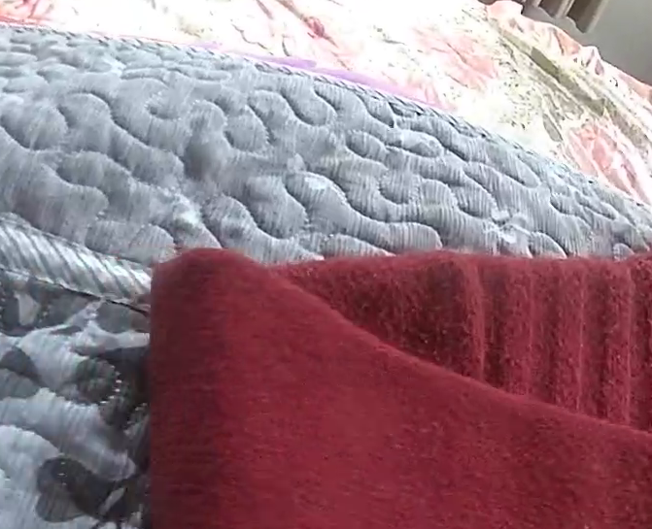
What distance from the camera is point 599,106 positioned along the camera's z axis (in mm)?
956

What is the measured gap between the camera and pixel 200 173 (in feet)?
0.74

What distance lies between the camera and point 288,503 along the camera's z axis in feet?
0.42

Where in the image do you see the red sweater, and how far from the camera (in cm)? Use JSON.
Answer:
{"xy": [375, 528], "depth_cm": 13.4}

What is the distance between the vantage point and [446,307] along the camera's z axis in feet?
0.68

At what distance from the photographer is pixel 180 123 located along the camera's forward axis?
0.754ft

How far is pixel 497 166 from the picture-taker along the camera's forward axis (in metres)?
0.28

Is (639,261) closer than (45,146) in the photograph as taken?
No

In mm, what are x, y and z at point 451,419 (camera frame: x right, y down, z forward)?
(35, 42, 160)

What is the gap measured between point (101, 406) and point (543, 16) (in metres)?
1.66

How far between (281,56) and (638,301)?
1.930 ft

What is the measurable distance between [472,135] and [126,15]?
553 millimetres

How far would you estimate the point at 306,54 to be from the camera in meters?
0.74

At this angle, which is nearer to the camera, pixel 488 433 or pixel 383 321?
pixel 488 433

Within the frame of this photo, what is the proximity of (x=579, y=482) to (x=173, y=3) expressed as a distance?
29.54 inches

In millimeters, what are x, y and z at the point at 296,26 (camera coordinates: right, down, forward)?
(-28, -330, 778)

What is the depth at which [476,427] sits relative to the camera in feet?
0.53

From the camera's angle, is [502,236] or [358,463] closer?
[358,463]
